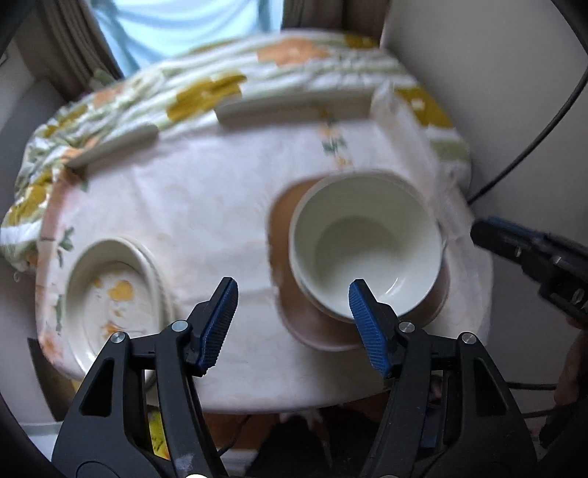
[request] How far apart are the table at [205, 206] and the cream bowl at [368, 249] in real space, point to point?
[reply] Roughly 19.2 centimetres in a straight line.
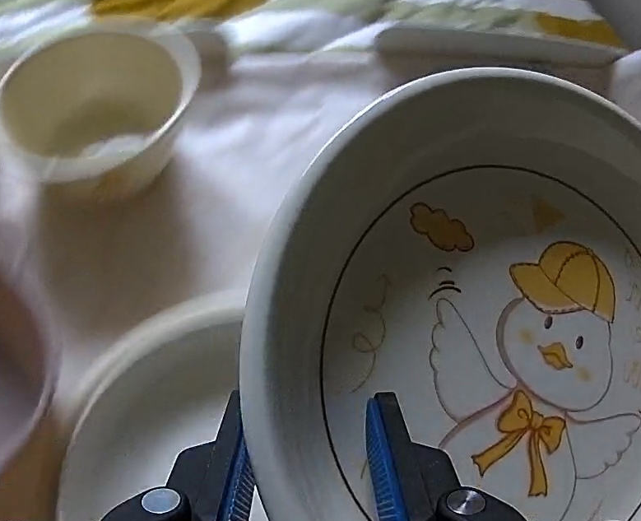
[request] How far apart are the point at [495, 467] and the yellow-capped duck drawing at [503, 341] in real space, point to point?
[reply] Roughly 3.7 centimetres in a straight line.
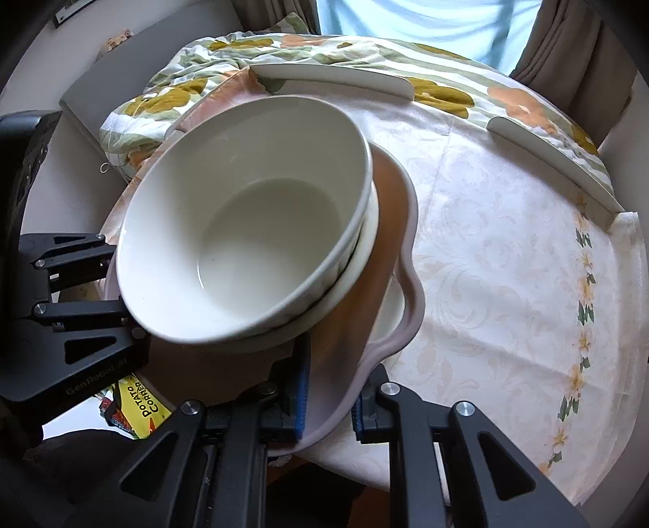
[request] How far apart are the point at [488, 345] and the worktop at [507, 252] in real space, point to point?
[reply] Roughly 8.6 centimetres in a straight line.
